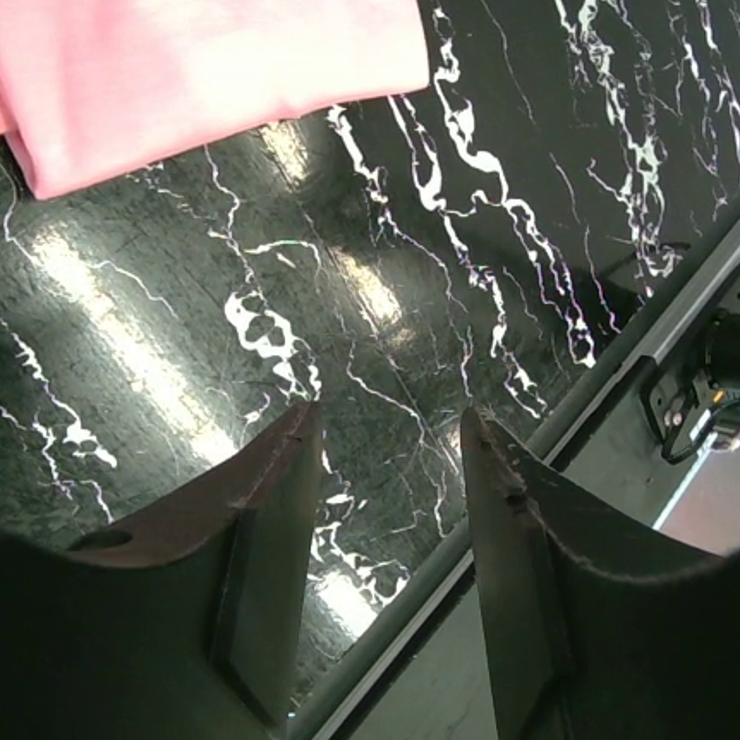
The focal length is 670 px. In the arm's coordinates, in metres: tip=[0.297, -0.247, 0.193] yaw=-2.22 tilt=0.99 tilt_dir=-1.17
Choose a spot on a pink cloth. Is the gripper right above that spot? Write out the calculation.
Pink cloth: at (115, 43)
Spot straight below the gripper: (144, 355)
Error right in the picture ≈ -0.018 m
Error up in the picture ≈ 0.122 m
Picture right, in the arm's axes = (cos(yaw), sin(yaw)) = (cos(-2.22), sin(-2.22)) = (-0.605, -0.797)
Picture up, in the arm's axes = (-sin(yaw), cos(yaw)) = (0.797, -0.605)
Move = error right × picture right + error up × picture up = -0.018 × (-0.605, -0.797) + 0.122 × (0.797, -0.605) = (0.108, -0.059) m
Target = tip + move = (0.297, -0.247) + (0.108, -0.059) = (0.405, -0.306) m
Distance to move = √(0.108² + (-0.059)²) = 0.123 m
Lined up (within 0.02 m)? 0.123 ≥ 0.02, so no
